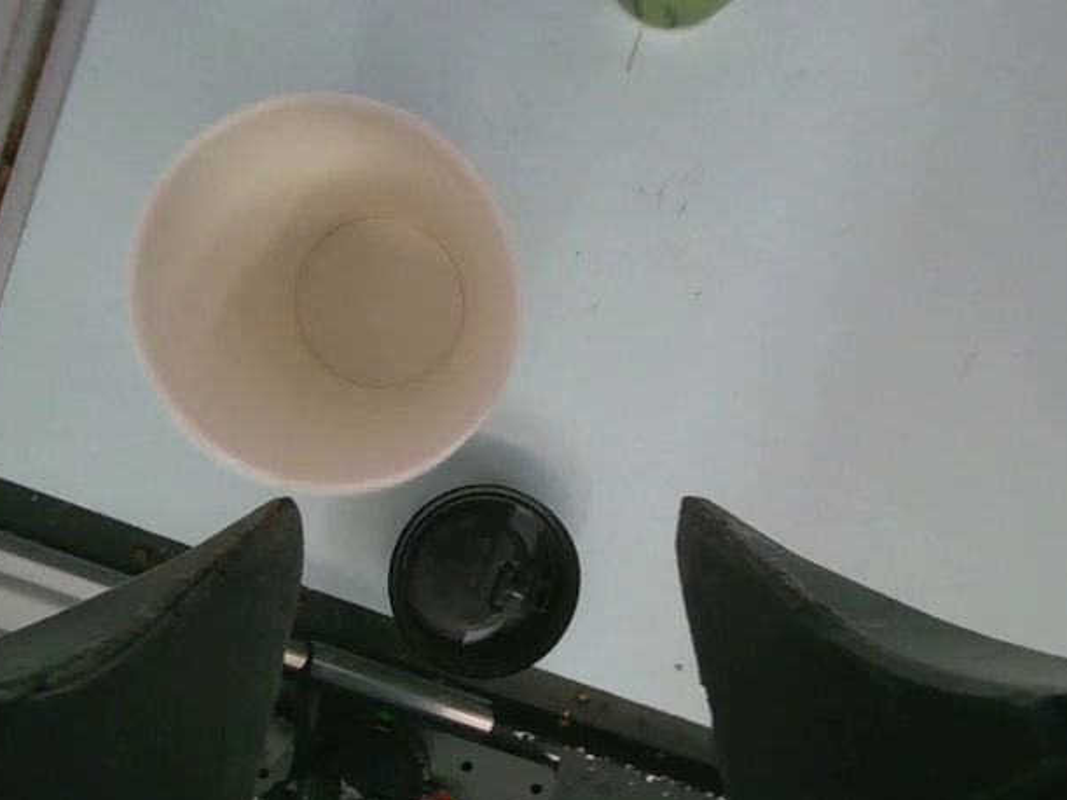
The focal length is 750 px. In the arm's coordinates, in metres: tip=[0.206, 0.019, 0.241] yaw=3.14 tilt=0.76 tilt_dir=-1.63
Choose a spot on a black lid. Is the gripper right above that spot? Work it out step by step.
Black lid: pixel (484, 566)
Spot straight below the gripper: (472, 399)
Error right in the picture: about 0.005 m
Error up in the picture: about -0.081 m
Picture right, in the arm's axes = (cos(yaw), sin(yaw)) = (cos(3.14), sin(3.14)) = (-1.000, 0.002)
Picture up, in the arm's axes = (-sin(yaw), cos(yaw)) = (-0.002, -1.000)
Move = error right * picture right + error up * picture up = 0.005 * (-1.000, 0.002) + (-0.081) * (-0.002, -1.000) = (-0.005, 0.081) m
Goal = tip + move = (0.206, 0.019) + (-0.005, 0.081) = (0.201, 0.100) m
Length of the move = sqrt((-0.005)^2 + 0.081^2) = 0.081 m
Lined up (within 0.02 m)? 0.081 >= 0.02, so no
